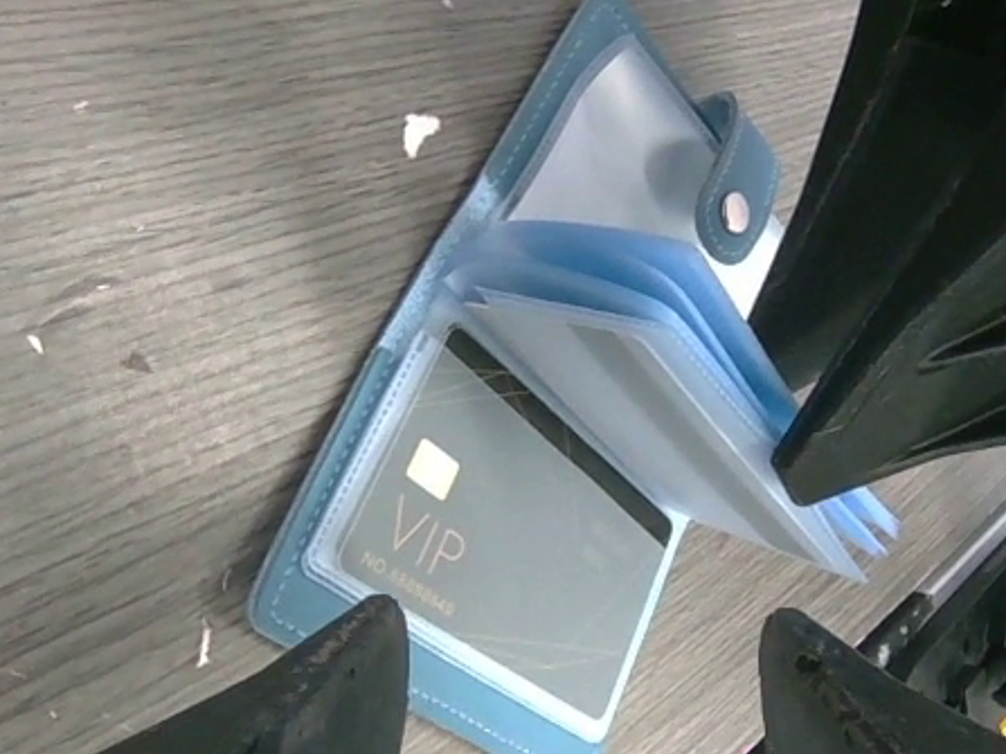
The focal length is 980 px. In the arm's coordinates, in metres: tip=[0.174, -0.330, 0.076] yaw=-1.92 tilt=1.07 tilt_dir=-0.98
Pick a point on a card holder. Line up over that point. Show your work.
Card holder: at (514, 478)
Going straight down, the gripper lands at: (386, 588)
Offset right in the image ≈ 0.032 m
Offset up in the image ≈ 0.019 m
Image right, in the arm's axes = (cos(yaw), sin(yaw)) = (cos(-1.92), sin(-1.92)) = (-0.342, -0.940)
Image up, in the arm's axes = (-sin(yaw), cos(yaw)) = (0.940, -0.342)
Move = offset right × image right + offset up × image up = 0.032 × (-0.342, -0.940) + 0.019 × (0.940, -0.342) = (0.007, -0.037) m
Goal = tip + move = (0.174, -0.330) + (0.007, -0.037) = (0.181, -0.367) m
Distance to move = √(0.007² + (-0.037)²) = 0.038 m
Lined up already (within 0.02 m)? 0.038 ≥ 0.02, so no
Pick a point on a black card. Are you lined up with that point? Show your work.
Black card: at (500, 534)
Going straight down, the gripper lands at: (386, 588)
Offset right in the image ≈ 0.028 m
Offset up in the image ≈ 0.007 m
Image right, in the arm's axes = (cos(yaw), sin(yaw)) = (cos(-1.92), sin(-1.92)) = (-0.342, -0.940)
Image up, in the arm's axes = (-sin(yaw), cos(yaw)) = (0.940, -0.342)
Move = offset right × image right + offset up × image up = 0.028 × (-0.342, -0.940) + 0.007 × (0.940, -0.342) = (-0.003, -0.029) m
Goal = tip + move = (0.174, -0.330) + (-0.003, -0.029) = (0.171, -0.359) m
Distance to move = √((-0.003)² + (-0.029)²) = 0.029 m
Lined up (within 0.02 m)? 0.029 ≥ 0.02, so no
